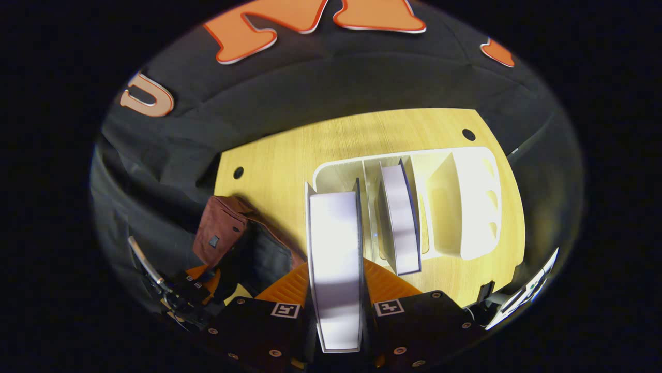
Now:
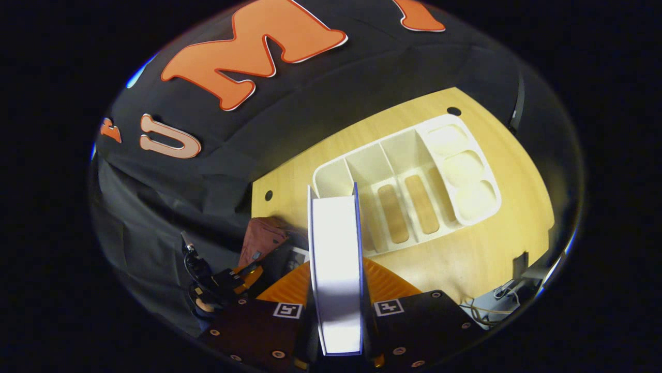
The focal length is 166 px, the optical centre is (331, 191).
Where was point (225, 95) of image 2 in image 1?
[230, 43]
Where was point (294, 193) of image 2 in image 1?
[271, 177]
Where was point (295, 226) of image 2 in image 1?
[263, 215]
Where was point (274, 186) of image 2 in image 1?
[247, 163]
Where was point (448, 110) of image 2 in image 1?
[463, 131]
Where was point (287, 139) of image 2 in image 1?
[280, 112]
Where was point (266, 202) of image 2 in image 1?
[234, 180]
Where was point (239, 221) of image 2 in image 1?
[198, 197]
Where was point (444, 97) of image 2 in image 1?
[461, 116]
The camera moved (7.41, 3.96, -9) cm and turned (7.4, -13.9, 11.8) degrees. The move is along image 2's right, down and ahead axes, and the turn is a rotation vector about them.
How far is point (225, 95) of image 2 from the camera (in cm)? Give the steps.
In image 1: (230, 43)
Lens distortion: too large to triangulate
Estimated depth ≈ 27.1 cm
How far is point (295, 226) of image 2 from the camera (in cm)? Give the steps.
In image 1: (263, 215)
Lens distortion: too large to triangulate
Estimated depth ≈ 59.2 cm
